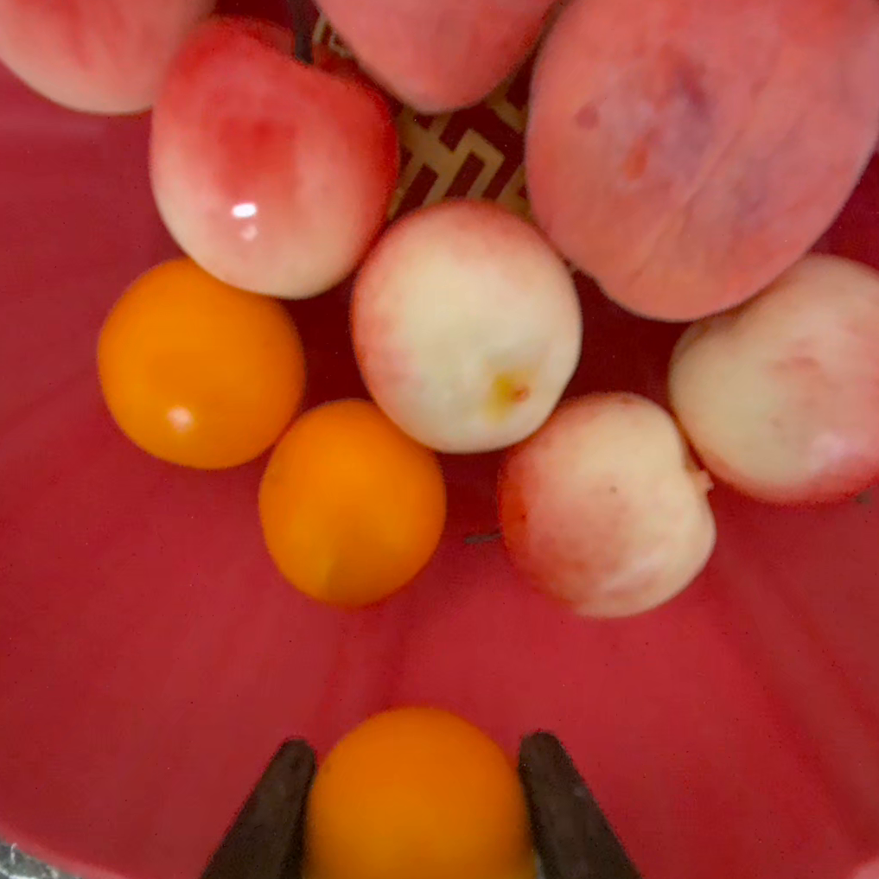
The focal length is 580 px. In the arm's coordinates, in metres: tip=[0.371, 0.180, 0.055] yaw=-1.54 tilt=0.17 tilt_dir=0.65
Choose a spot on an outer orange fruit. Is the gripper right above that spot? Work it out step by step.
Outer orange fruit: pixel (417, 821)
Spot straight below the gripper: (429, 707)
Gap right in the image ≈ 0.001 m
Gap up in the image ≈ 0.012 m (as if seen from straight overhead; perspective puts the point's pixel below the landing spot)
Image right, in the arm's axes = (cos(yaw), sin(yaw)) = (cos(-1.54), sin(-1.54)) = (0.031, -1.000)
Image up, in the arm's axes = (-sin(yaw), cos(yaw)) = (1.000, 0.031)
Move = gap right × image right + gap up × image up = 0.001 × (0.031, -1.000) + 0.012 × (1.000, 0.031) = (0.012, -0.001) m
Target = tip + move = (0.371, 0.180) + (0.012, -0.001) = (0.383, 0.179) m
Length of the move = √(0.012² + (-0.001)²) = 0.012 m
Lined up (within 0.02 m)? 0.012 < 0.02, so yes
